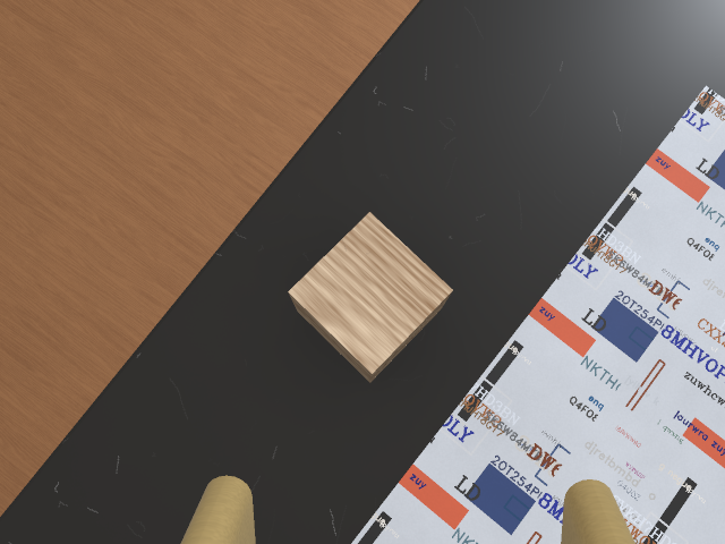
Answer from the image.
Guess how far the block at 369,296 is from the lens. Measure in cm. ~25.3 centimeters
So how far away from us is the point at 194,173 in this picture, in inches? ~47.5 inches
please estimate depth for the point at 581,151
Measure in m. ~0.309 meters
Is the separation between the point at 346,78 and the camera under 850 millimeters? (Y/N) N
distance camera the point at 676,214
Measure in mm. ~303 millimeters
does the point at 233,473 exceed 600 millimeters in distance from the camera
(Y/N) N
